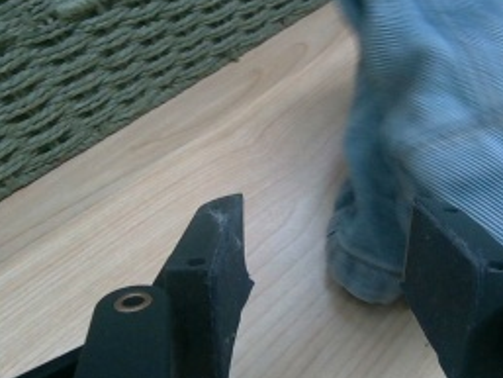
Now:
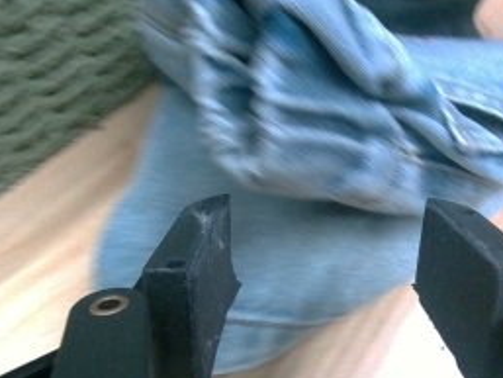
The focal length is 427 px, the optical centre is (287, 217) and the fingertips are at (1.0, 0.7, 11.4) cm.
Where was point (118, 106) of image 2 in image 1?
[253, 47]
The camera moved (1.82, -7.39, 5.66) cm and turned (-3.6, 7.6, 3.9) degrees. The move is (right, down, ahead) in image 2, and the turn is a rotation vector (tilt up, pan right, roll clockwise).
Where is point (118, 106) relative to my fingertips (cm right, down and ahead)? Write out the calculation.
In image 1: (253, 47)
Lens distortion: small
With the camera's turn undone = (253, 47) rotated by (3.6, -7.6, -3.9) degrees = (180, 16)
Shift in y = 16 − 106 = -90 px
Pixels from centre = 16 − 217 = -201 px
Depth = (focal length × move down − pixels from centre × move ahead) / shift = (427 × (-7.39) − (-201) × 5.66) / (-90) = (-3155.53 − (-1137.66)) / (-90) = -2017.87 / (-90) = 22.4 cm
Right of the camera ≈ -9.0 cm
Down from the camera ≈ -5.9 cm
Offset = (right, down, depth) − fingertips = (-9.0, -5.9, 22.4) − (1.0, 0.7, 11.4) = (-10.0, -6.6, 11.0) cm
Between the fingers? no
